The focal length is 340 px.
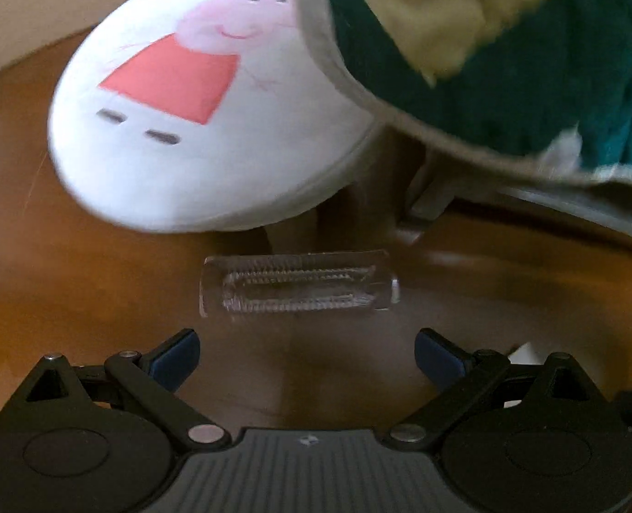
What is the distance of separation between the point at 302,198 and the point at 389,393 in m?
0.220

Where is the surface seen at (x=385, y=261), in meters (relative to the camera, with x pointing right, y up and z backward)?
(0.070, -0.005, -0.339)

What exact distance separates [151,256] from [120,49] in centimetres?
21.0

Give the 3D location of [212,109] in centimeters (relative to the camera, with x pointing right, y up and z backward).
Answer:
(-6.0, 8.5, -17.9)

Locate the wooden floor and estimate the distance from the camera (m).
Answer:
(59, 293), 0.313 m

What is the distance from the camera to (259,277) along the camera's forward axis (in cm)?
32.7

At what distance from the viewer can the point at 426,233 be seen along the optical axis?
0.349m

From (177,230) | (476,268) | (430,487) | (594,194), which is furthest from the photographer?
(476,268)

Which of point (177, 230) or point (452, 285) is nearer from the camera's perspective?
point (177, 230)

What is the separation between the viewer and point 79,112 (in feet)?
0.584

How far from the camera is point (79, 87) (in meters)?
0.184

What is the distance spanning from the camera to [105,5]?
381 millimetres

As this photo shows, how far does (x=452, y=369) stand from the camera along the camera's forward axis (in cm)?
10.6

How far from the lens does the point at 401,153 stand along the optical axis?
1.225ft

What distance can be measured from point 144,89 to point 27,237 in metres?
0.312

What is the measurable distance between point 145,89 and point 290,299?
0.731 feet

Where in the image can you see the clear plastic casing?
(298, 287)

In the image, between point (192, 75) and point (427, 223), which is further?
point (427, 223)

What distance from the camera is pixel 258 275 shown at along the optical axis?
32.7cm
